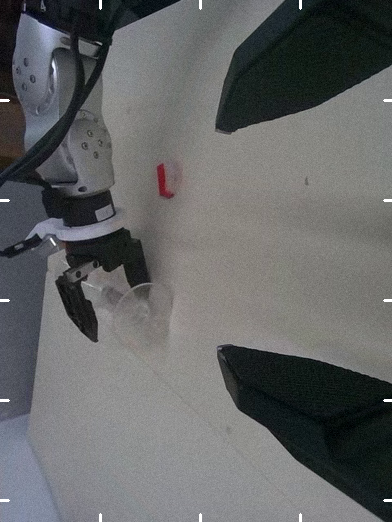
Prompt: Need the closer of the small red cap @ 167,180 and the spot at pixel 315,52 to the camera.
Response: The spot at pixel 315,52

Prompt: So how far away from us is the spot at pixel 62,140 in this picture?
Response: 23.2 cm

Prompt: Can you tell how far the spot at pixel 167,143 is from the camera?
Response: 34.8 cm

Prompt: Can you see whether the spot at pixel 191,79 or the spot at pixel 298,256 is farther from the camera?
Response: The spot at pixel 191,79

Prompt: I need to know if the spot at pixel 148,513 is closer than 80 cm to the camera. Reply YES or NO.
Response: YES

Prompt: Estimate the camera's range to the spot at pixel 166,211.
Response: 34.6 cm

